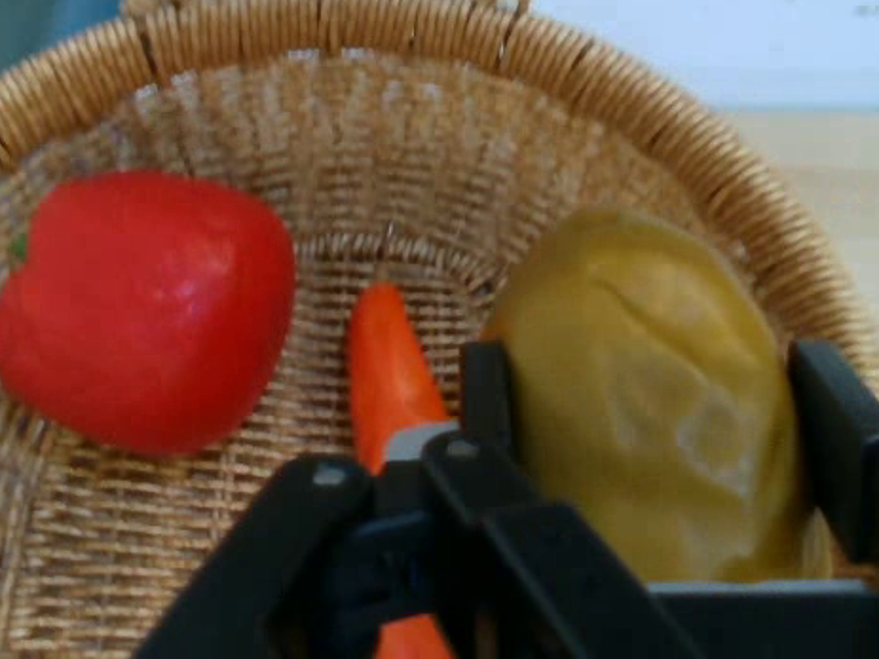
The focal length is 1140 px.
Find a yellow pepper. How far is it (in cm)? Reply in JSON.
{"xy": [652, 392], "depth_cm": 16.7}
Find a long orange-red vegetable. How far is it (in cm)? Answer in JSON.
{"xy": [384, 376], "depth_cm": 30.4}
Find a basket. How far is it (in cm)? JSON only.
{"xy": [395, 35], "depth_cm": 31.8}
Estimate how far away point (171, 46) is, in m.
0.317
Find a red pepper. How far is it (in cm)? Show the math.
Location: (139, 306)
Opposite edges: (95, 439), (194, 178)
Apparent size = sqrt((194 - 95)^2 + (439 - 178)^2) = 279 px
Physical size: about 7.1 cm
Depth = focal length * physical size / apparent size = 1140 * 7.1 / 279 = 29.0 cm
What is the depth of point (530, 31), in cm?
30.5
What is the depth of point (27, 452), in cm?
33.2
